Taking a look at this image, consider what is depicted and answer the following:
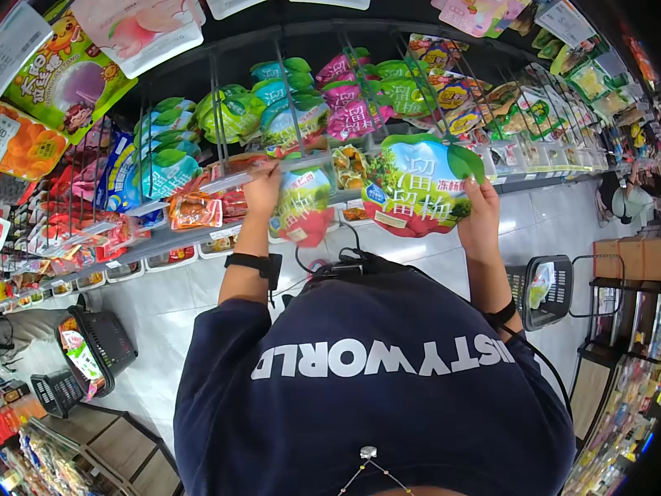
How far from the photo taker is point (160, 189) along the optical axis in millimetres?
461

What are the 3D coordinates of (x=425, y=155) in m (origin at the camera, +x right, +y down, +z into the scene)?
(0.114, -0.109, 0.273)

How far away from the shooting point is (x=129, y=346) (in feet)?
4.084

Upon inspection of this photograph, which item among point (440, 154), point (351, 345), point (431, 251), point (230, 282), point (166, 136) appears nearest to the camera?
point (351, 345)

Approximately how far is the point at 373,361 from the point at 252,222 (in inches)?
12.47

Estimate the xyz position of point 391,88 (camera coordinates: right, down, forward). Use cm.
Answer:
(14.3, -35.8, 47.9)

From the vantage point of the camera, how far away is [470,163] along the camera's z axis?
26.3cm

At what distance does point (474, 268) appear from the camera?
1.044 ft

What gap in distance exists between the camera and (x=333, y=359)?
19.8 centimetres

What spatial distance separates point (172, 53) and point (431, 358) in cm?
47.7

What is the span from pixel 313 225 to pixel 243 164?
0.377 m

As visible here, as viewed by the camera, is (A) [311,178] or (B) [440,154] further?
(A) [311,178]

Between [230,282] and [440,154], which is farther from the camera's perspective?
[230,282]

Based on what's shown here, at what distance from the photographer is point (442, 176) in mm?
286

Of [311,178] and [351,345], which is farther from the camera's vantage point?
[311,178]

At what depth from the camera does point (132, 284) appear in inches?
52.90

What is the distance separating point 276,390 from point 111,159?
57.8cm

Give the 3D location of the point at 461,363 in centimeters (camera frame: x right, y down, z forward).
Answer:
(11.3, 9.7, 17.8)

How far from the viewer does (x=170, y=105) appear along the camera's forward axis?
422mm

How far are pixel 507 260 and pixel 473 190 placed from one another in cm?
182.8

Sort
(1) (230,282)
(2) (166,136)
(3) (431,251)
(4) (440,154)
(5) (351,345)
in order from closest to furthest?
1. (5) (351,345)
2. (4) (440,154)
3. (1) (230,282)
4. (2) (166,136)
5. (3) (431,251)

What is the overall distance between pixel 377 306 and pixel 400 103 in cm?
50.6

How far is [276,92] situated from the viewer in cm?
44.3
